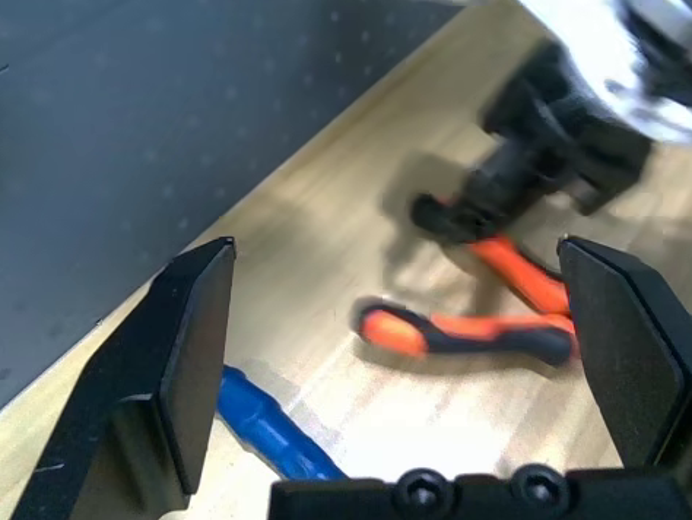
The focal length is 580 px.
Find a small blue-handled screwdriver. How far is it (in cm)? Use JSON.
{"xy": [247, 408], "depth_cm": 24.0}
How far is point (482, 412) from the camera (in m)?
0.258
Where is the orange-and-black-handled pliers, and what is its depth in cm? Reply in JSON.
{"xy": [384, 323], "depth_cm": 26.4}
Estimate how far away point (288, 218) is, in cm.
32.5
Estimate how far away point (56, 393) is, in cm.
26.9
